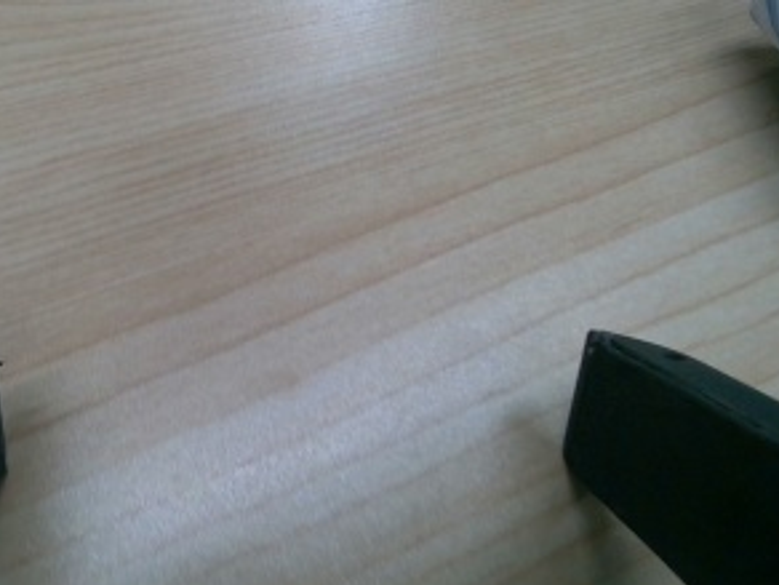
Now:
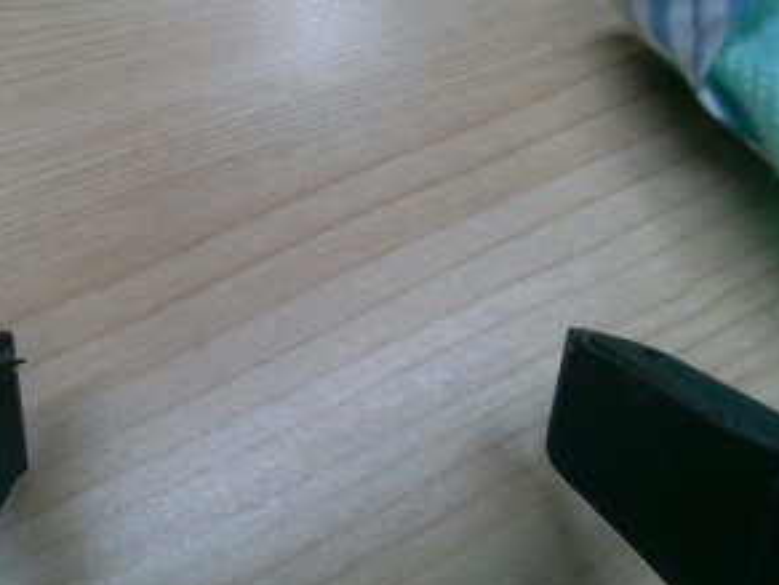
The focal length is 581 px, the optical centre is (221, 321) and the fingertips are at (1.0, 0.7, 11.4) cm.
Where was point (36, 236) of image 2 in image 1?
[110, 248]
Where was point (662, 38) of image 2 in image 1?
out of view
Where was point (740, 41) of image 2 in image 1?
out of view
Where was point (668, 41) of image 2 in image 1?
out of view
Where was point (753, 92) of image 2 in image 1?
out of view
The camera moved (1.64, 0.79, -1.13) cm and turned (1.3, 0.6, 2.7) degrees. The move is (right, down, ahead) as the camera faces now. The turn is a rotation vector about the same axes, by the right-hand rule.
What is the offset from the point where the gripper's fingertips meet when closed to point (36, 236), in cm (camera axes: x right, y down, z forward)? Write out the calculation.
Same point in image 1: (110, 248)
Lens distortion: small
With the camera's turn undone = (110, 248) rotated by (-1.3, -0.6, -2.7) degrees = (101, 267)
Disparity in x = 101 - 36 = 65 px
Pixels from centre = 101 - 221 = -120 px
Depth = (focal length × move right - pixels from centre × move ahead) / disparity = (581 × 1.64 - (-120) × (-1.13)) / 65 = (952.84 - 135.6) / 65 = 817.24 / 65 = 12.6 cm
Right of the camera = (x - centre x) × depth / focal length = (36 - 221) × 12.6 / 581 = -4.0 cm
Down from the camera = (y - centre y) × depth / focal length = (236 - 321) × 12.6 / 581 = -1.8 cm
From the fingertips = (right, down, depth) - fingertips = (-4.0, -1.8, 12.6) - (1.0, 0.7, 11.4) = (-5.0, -2.5, 1.2) cm
Between the fingers? no
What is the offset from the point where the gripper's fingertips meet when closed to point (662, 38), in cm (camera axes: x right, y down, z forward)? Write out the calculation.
Same point in image 1: out of view, so can't triangulate
Depth by eye ≈ 13.3 cm
Right of the camera = (x - centre x) × depth / focal length = (662 - 221) × 13.3 / 581 = 10.1 cm
Down from the camera = (y - centre y) × depth / focal length = (38 - 321) × 13.3 / 581 = -6.5 cm
From the fingertips = (right, down, depth) - fingertips = (10.1, -6.5, 13.3) - (1.0, 0.7, 11.4) = (9.1, -7.2, 1.9) cm
Between the fingers? no
